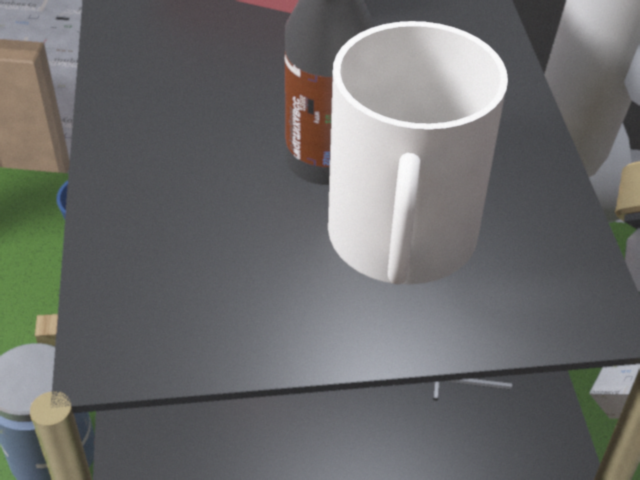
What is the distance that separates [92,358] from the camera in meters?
0.526

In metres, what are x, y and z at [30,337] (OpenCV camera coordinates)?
(-0.299, 0.101, 1.053)

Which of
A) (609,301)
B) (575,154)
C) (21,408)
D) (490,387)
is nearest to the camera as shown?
(609,301)

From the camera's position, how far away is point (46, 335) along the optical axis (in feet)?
3.361

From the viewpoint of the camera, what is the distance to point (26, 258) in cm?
112.9

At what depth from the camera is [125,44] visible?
0.713 m

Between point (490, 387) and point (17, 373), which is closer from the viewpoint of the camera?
point (490, 387)

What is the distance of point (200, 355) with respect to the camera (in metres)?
0.528

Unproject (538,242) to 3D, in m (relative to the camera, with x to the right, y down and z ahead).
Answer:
(0.126, 0.001, 0.588)

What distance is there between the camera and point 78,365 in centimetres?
52.3

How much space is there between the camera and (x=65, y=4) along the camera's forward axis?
302.9 cm

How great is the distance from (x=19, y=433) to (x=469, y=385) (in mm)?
400

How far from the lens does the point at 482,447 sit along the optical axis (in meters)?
0.650

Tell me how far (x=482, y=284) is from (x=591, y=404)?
0.497 m

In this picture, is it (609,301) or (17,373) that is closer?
(609,301)

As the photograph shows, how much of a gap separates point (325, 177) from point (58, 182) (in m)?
0.678

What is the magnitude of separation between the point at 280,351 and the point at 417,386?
17.8cm
